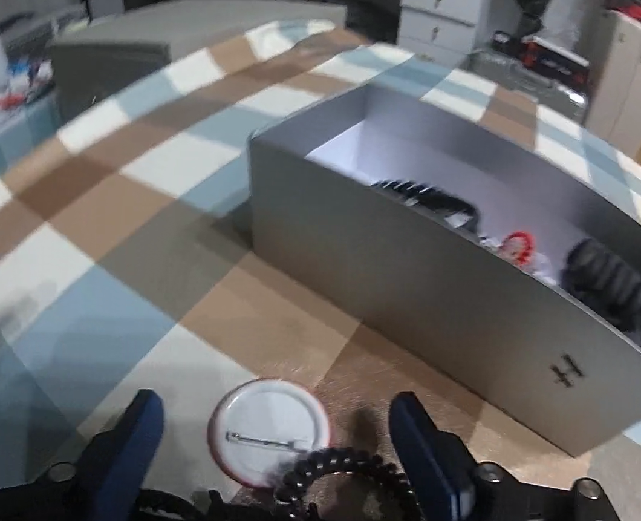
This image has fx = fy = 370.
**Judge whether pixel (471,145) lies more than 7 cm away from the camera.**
yes

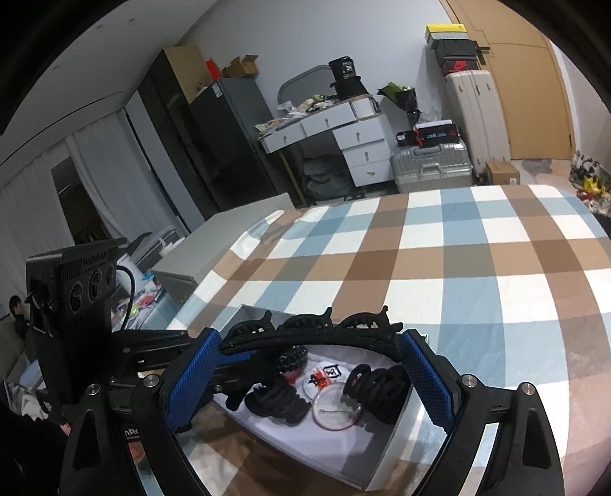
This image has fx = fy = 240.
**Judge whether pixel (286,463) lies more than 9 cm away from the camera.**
yes

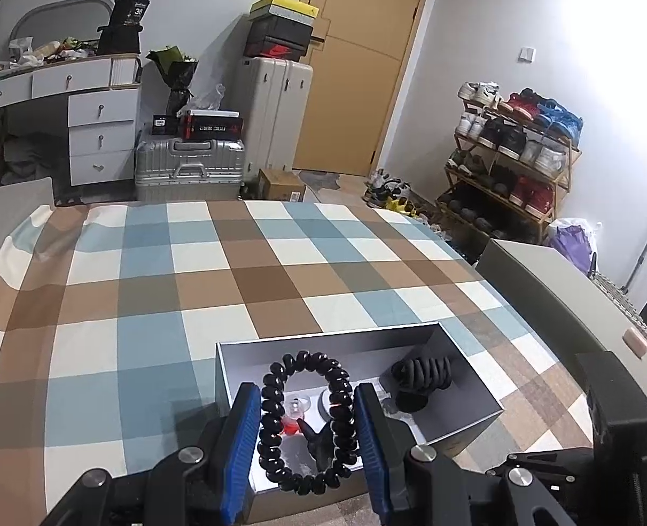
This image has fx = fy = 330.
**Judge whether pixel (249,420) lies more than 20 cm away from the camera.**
no

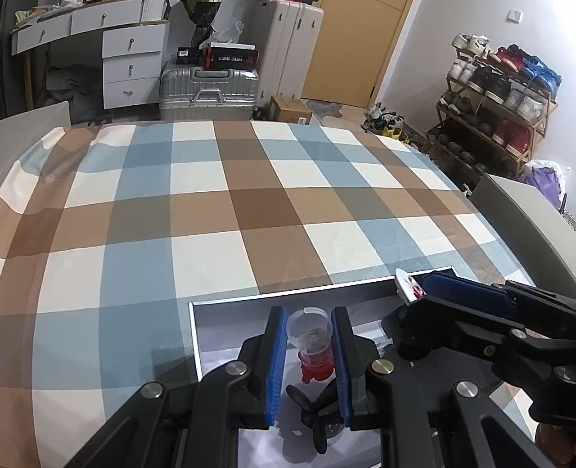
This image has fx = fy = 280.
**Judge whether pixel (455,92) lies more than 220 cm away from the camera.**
no

